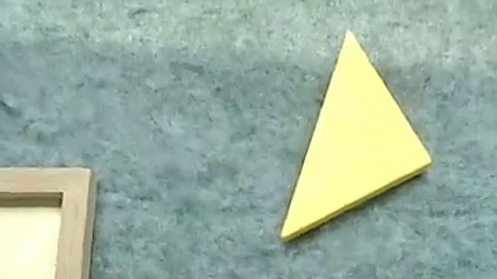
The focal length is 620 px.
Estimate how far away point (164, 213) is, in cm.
24.1
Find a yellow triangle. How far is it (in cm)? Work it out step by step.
Location: (365, 149)
Endpoints: (313, 135), (422, 170)
Size in the image = √((422 - 313)² + (170 - 135)²) = 114 px
Real size ≈ 4.6 cm
Distance = focal length × real size / size in the image = 620 × 4.6 / 114 = 25.0 cm
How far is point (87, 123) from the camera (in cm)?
25.1
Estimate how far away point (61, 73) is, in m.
0.258
